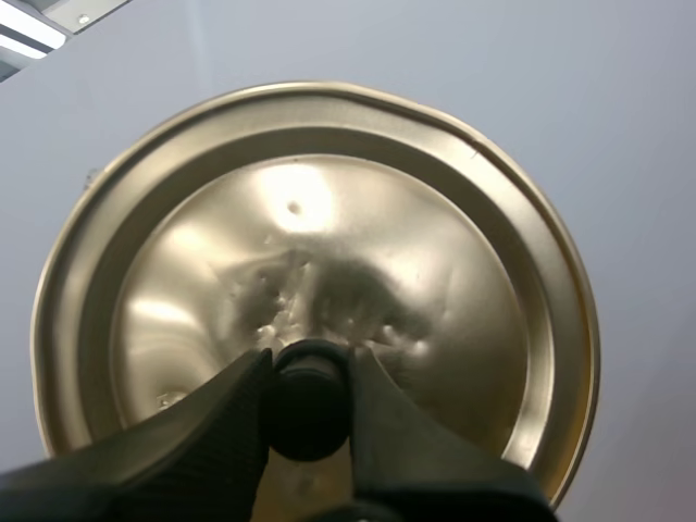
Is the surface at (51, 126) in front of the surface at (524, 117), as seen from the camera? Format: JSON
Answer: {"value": true}
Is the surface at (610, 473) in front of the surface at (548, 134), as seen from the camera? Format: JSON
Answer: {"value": false}
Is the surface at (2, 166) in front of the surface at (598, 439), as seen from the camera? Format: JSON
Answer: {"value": true}
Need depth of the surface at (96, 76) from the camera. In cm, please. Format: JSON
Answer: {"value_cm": 28.9}
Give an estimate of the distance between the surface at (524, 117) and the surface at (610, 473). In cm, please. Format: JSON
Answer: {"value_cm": 39.0}
